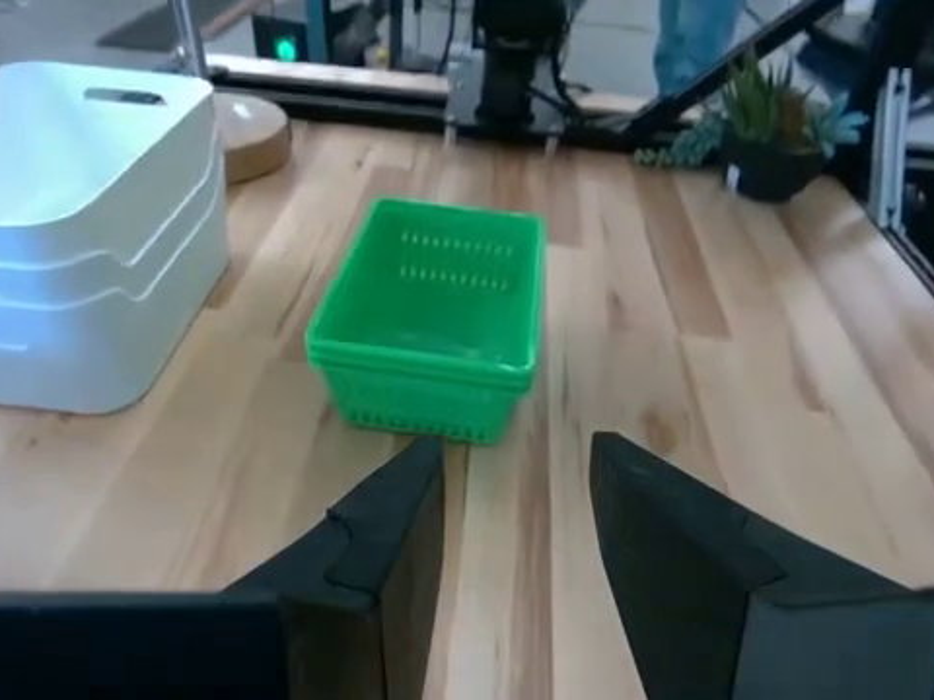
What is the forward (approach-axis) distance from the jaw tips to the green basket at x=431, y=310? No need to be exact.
Roughly 0.34 m.
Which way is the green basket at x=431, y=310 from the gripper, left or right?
That's left.
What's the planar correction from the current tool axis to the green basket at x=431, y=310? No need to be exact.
The gripper should go 0.04 m to the left and 0.07 m down.
